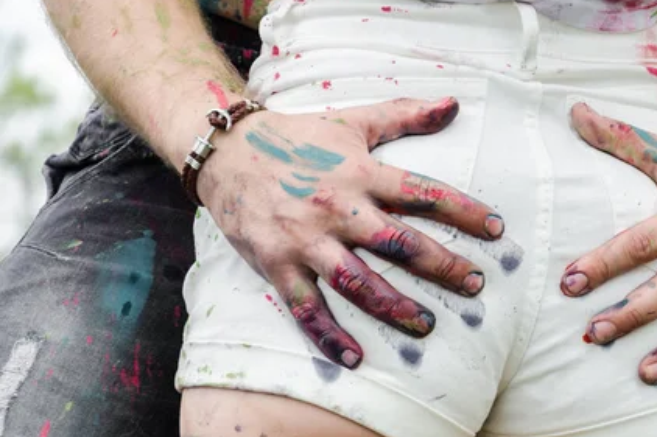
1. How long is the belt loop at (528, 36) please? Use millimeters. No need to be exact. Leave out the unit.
43
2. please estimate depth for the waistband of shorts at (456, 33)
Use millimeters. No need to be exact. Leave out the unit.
1046
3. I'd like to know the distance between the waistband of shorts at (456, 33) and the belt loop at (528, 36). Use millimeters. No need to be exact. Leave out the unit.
45
